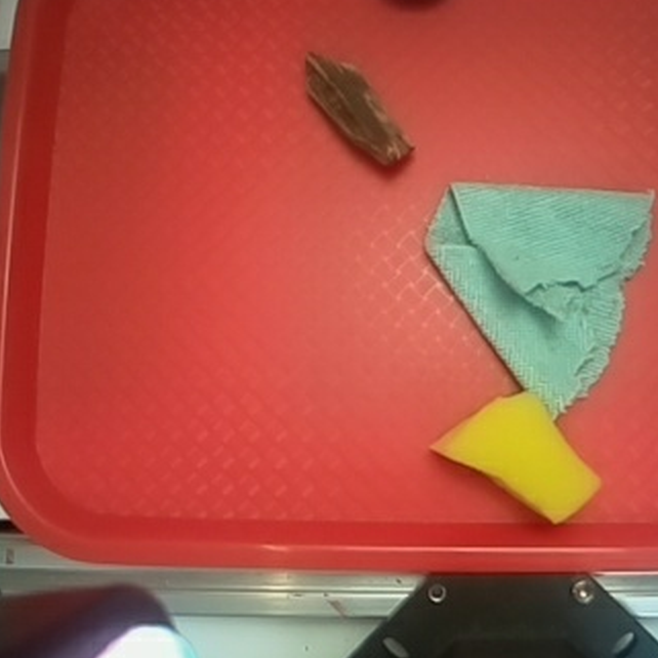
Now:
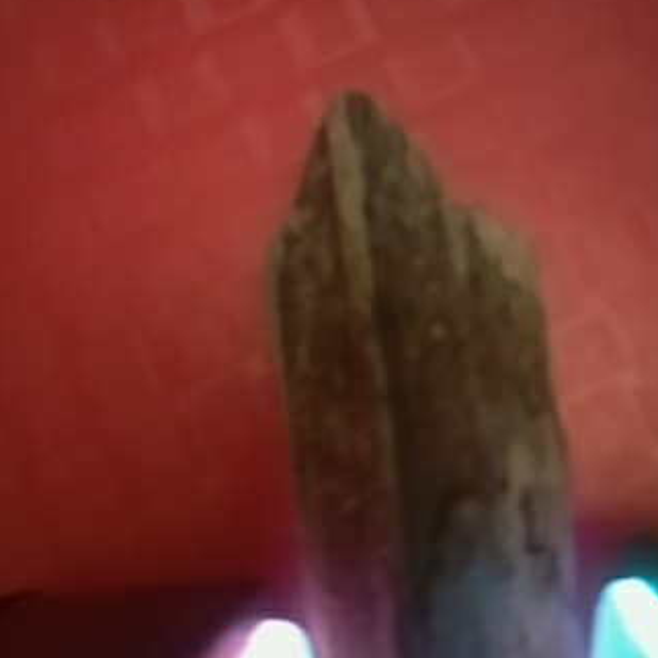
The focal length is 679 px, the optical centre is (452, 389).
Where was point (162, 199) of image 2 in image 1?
[284, 88]
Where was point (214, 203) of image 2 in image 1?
[294, 86]
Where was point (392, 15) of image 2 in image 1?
[317, 36]
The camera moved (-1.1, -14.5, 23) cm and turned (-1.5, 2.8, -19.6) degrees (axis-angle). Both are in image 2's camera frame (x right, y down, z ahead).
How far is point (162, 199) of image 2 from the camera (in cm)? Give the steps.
Same point in image 1: (284, 88)
Lens distortion: small
Corrected for the turn = (284, 88) rotated by (1.5, -2.8, 19.6) degrees = (364, 18)
Disparity in x = 364 - 162 = 202 px
Pixels from centre = 364 - 452 = -88 px
Depth = (focal length * move right - pixels from centre * move ahead) / disparity = (679 * (-1.1) - (-88) * 23) / 202 = (-746.9 - (-2024)) / 202 = 1277.1 / 202 = 6.3 cm
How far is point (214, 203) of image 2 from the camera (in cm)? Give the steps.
Same point in image 1: (294, 86)
Lens distortion: small
Corrected for the turn = (294, 86) rotated by (1.5, -2.8, 19.6) degrees = (374, 20)
Disparity in y = 20 - 203 = -183 px
Pixels from centre = 20 - 389 = -369 px
Depth = (focal length * move down - pixels from centre * move ahead) / disparity = (679 * (-14.5) - (-369) * 23) / (-183) = (-9845.5 - (-8487)) / (-183) = -1358.5 / (-183) = 7.4 cm
